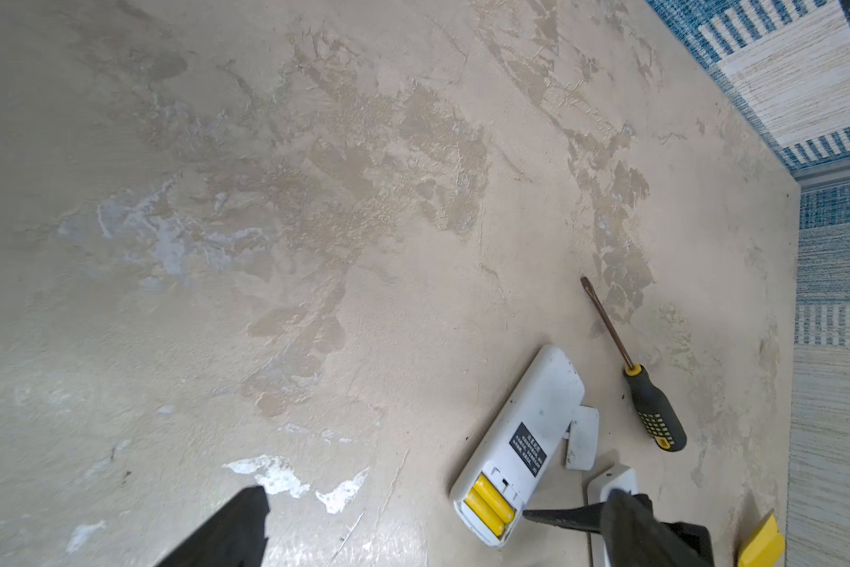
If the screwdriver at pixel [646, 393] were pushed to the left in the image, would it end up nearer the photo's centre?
yes
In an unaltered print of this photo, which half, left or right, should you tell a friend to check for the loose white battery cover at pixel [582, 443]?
right
